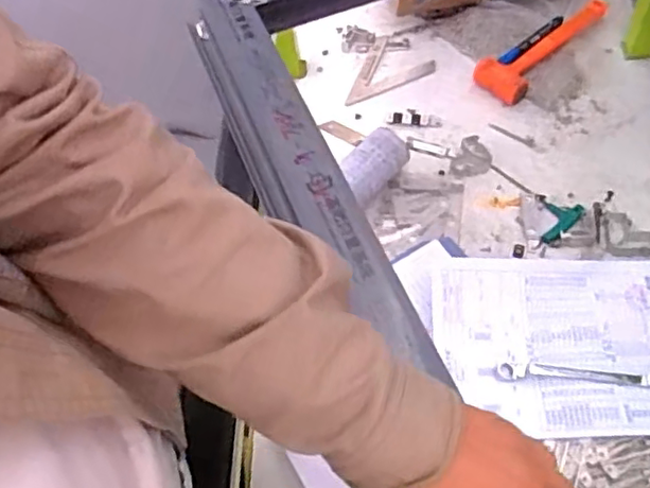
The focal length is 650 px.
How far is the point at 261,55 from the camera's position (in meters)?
0.660

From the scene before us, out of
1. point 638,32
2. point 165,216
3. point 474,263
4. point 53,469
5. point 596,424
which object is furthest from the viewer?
point 638,32

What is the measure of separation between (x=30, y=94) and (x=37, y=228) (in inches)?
2.43

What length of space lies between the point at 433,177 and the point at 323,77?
0.878 feet

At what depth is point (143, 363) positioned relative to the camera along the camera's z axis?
32.7cm

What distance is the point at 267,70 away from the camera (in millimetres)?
635

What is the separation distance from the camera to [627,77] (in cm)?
98.7

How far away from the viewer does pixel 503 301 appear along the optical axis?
0.749 m

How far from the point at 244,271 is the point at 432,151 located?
67.9cm

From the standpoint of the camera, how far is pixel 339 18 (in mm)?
1099

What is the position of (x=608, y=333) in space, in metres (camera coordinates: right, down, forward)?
(0.323, 0.102, 0.730)

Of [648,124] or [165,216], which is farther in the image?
[648,124]

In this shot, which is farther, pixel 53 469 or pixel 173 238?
pixel 173 238

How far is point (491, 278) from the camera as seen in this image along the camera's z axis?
2.493ft

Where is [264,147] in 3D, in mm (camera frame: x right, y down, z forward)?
(-56, -89, 603)

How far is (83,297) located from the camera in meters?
0.319

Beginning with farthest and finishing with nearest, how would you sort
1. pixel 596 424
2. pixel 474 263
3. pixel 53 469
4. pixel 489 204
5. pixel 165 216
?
pixel 489 204, pixel 474 263, pixel 596 424, pixel 165 216, pixel 53 469

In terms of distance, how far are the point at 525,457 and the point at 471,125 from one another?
0.675 metres

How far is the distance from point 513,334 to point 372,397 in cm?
45.1

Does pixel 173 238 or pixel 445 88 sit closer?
pixel 173 238

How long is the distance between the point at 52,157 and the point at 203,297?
0.090 metres

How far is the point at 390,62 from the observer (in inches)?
41.52

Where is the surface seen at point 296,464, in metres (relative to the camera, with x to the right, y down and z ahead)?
(-0.030, 0.231, 0.682)
